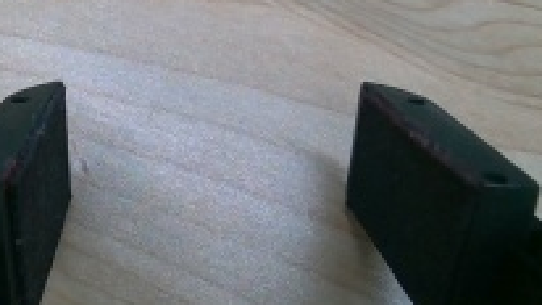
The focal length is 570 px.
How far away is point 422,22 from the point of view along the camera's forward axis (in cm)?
14.9

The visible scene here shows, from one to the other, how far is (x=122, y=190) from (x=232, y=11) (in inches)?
2.10

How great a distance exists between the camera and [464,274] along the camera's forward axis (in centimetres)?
7.8

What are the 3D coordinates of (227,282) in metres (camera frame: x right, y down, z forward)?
(-0.009, 0.025, 0.115)

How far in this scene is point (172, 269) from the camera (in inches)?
4.47

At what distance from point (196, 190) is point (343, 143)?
3.5cm

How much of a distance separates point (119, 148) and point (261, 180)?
0.031m

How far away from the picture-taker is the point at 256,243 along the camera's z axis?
11.9cm

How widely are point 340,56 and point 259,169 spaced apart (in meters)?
0.036

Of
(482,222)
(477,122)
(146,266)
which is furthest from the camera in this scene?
(477,122)

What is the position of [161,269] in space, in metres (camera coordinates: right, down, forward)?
(-0.022, 0.023, 0.113)

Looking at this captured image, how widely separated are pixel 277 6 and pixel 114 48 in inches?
1.66

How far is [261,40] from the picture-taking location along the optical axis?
0.455 ft

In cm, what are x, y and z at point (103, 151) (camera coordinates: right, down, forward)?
(-3.6, 0.0, 12.0)

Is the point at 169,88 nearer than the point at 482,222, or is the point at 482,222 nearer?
the point at 482,222

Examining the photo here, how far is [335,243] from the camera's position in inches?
4.81

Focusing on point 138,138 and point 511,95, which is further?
point 511,95

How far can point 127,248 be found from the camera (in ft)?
0.372

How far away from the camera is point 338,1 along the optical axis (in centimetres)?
14.7

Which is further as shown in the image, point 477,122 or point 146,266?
point 477,122

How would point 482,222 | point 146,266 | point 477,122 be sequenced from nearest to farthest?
point 482,222 → point 146,266 → point 477,122

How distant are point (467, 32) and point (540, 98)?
2.2 cm

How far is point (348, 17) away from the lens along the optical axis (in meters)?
0.146
